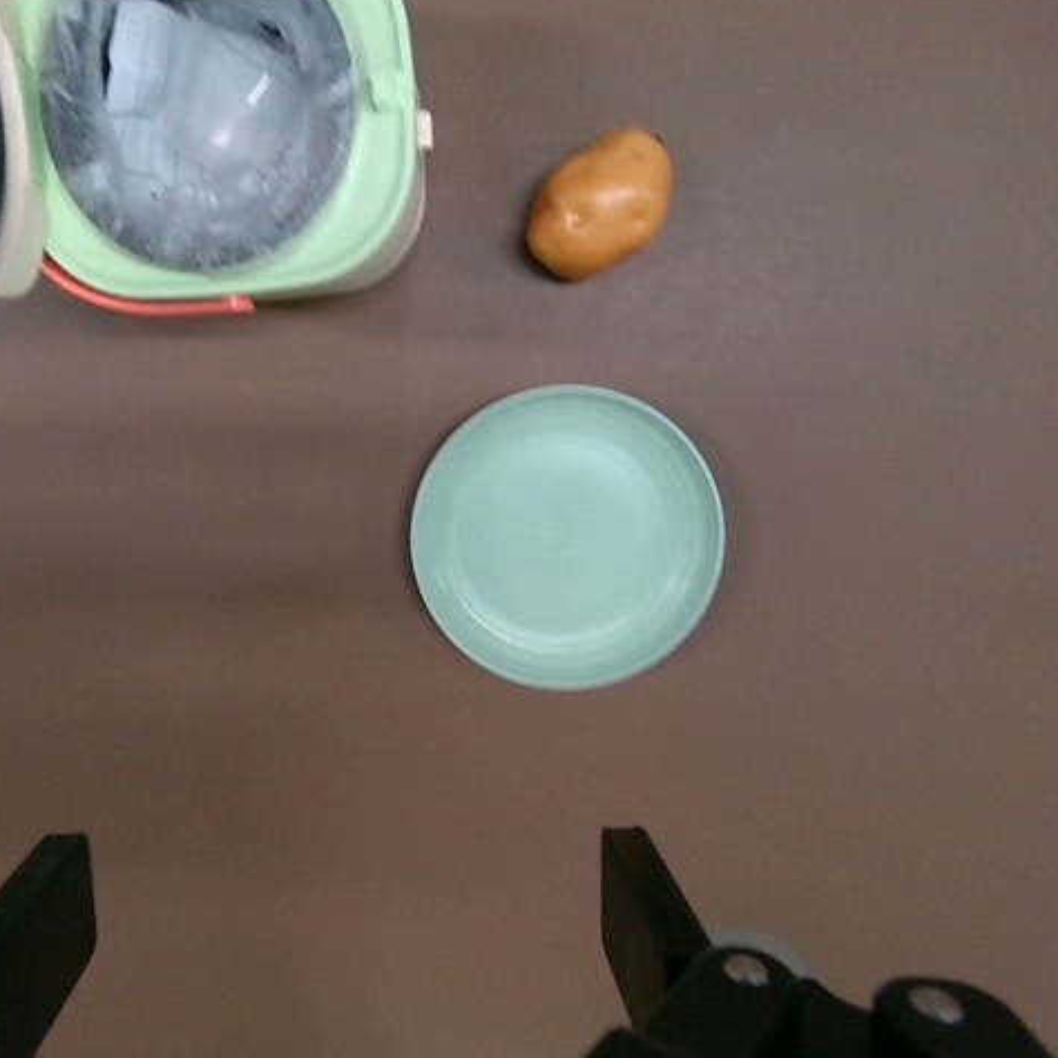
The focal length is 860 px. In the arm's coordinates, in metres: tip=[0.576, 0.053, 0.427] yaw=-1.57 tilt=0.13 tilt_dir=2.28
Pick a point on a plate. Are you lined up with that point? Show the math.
Plate: at (568, 536)
Going straight down, the gripper lands at: (461, 469)
Offset right in the picture: about 0.070 m
Offset up in the picture: about -0.045 m
Picture right, in the arm's axes = (cos(yaw), sin(yaw)) = (cos(-1.57), sin(-1.57)) = (0.001, -1.000)
Picture up, in the arm's axes = (-sin(yaw), cos(yaw)) = (1.000, 0.001)
Move = offset right * picture right + offset up * picture up = 0.070 * (0.001, -1.000) + (-0.045) * (1.000, 0.001) = (-0.045, -0.070) m
Goal = tip + move = (0.576, 0.053) + (-0.045, -0.070) = (0.531, -0.017) m
Distance to move = sqrt((-0.045)^2 + (-0.070)^2) = 0.083 m
Lined up (within 0.02 m)? 0.083 >= 0.02, so no
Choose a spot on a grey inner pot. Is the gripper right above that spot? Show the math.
Grey inner pot: at (206, 110)
Going straight down, the gripper lands at: (461, 469)
Offset right in the picture: about -0.097 m
Offset up in the picture: about 0.180 m
Picture right, in the arm's axes = (cos(yaw), sin(yaw)) = (cos(-1.57), sin(-1.57)) = (0.001, -1.000)
Picture up, in the arm's axes = (-sin(yaw), cos(yaw)) = (1.000, 0.001)
Move = offset right * picture right + offset up * picture up = -0.097 * (0.001, -1.000) + 0.180 * (1.000, 0.001) = (0.180, 0.097) m
Goal = tip + move = (0.576, 0.053) + (0.180, 0.097) = (0.756, 0.150) m
Distance to move = sqrt(0.180^2 + 0.097^2) = 0.204 m
Lined up (within 0.02 m)? 0.204 >= 0.02, so no
